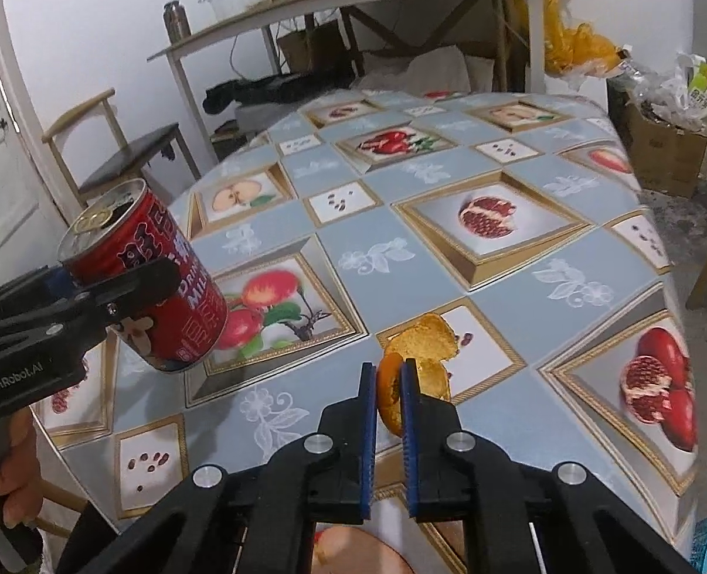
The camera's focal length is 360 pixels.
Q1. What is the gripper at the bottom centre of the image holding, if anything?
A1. It is holding an irregular, yellow-orange piece of something between its jaws.

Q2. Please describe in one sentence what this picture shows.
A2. Two grippers are positioned over a table with a fruit-patterned covering, one holding a red can and the other a yellow-orange piece of something, with a chair and another table in the background.

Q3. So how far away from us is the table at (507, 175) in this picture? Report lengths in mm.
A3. 336

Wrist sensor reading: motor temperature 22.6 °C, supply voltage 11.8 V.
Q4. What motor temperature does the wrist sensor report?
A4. 22.6 °C

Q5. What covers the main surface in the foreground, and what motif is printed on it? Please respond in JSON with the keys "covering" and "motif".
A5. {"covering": "tablecloth", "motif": "framed fruit"}

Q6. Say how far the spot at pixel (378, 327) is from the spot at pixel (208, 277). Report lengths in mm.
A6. 111

